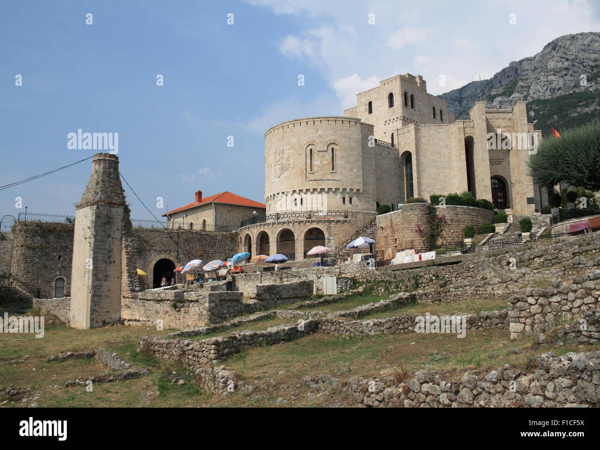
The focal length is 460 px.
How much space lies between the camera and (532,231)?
30602 millimetres

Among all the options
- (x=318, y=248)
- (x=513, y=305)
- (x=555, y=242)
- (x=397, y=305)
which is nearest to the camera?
(x=513, y=305)

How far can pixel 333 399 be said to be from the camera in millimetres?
7322

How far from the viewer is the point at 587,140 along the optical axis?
99.4ft

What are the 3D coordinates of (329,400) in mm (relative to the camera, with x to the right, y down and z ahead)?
(471, 2787, 7334)

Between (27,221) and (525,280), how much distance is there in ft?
103

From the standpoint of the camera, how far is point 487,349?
27.9 ft

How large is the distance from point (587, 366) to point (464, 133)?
4114 centimetres

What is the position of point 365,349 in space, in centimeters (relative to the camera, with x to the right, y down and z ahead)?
(158, 299, 1111)

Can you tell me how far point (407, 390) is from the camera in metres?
6.52

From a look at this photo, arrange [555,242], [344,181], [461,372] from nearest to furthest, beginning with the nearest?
[461,372] < [555,242] < [344,181]

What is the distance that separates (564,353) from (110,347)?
1336cm

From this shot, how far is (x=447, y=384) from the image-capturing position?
6161mm

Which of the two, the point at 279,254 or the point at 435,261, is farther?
the point at 279,254

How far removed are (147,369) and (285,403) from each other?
17.6 ft

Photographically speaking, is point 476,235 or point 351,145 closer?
point 476,235

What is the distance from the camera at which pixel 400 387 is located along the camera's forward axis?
21.9 feet

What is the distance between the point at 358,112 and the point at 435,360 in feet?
158

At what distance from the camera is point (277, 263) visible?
3372 centimetres

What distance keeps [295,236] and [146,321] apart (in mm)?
20180

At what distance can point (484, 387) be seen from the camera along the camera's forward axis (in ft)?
19.2

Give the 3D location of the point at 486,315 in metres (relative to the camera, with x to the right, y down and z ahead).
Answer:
(4.55, 2.19, 11.22)

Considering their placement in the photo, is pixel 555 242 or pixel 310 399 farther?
pixel 555 242
